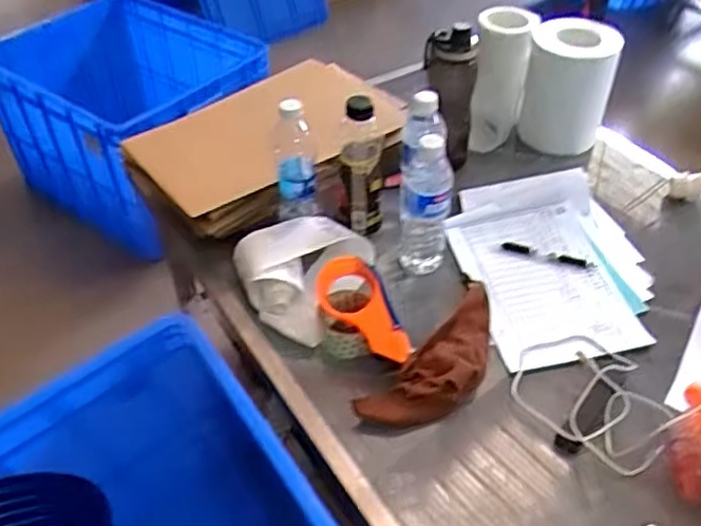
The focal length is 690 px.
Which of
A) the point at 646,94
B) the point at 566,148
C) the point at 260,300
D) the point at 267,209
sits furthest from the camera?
the point at 646,94

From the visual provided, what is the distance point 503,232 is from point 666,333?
26.8 cm

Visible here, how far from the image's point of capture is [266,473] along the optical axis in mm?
1130

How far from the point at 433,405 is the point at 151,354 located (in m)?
0.386

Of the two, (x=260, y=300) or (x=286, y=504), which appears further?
(x=286, y=504)

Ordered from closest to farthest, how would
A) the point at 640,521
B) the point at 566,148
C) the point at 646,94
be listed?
the point at 640,521
the point at 566,148
the point at 646,94

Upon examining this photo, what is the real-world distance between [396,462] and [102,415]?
1.413 ft

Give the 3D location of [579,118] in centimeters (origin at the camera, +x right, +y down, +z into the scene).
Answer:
(39.4, -24.8, 119.0)

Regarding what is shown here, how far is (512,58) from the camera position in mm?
1146

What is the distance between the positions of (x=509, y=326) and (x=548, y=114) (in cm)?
47.4

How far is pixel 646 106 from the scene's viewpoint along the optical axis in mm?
2603

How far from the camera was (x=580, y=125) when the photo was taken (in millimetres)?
1198

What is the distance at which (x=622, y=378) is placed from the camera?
33.54 inches

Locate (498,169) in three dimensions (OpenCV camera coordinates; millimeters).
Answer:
(250, -157, 1163)

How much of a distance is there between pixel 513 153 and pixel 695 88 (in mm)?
1808

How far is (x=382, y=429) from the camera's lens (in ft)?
2.760

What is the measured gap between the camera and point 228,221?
103.4cm

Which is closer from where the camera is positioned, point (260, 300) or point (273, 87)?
point (260, 300)

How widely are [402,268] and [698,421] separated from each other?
0.437 meters

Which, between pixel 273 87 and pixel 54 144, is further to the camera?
pixel 54 144

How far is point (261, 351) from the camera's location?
37.84 inches

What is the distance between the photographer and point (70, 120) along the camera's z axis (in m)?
1.533

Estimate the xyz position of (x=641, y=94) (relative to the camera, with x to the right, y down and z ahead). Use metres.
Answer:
(1.087, -0.629, 2.580)
